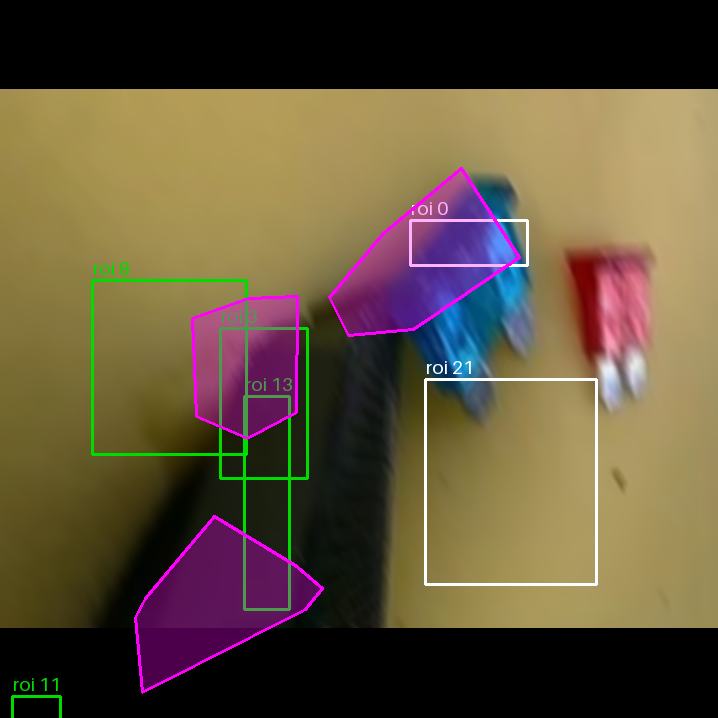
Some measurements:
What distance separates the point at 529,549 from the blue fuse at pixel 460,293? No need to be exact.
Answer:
~3cm
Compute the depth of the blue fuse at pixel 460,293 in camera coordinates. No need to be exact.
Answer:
Roughly 10cm.
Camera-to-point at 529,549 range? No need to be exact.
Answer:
About 12cm.
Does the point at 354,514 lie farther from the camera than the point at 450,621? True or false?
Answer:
false
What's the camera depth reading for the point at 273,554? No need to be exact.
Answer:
About 6cm.
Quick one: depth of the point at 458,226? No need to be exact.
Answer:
Around 11cm.
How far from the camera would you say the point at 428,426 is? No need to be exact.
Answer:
The depth is 10cm.
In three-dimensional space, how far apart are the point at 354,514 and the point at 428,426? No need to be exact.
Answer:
It's about 3cm.
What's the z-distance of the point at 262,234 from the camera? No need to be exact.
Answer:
Estimated at 9cm.
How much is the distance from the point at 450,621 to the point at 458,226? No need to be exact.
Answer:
The distance is about 4cm.
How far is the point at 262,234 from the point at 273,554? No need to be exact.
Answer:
approx 3cm
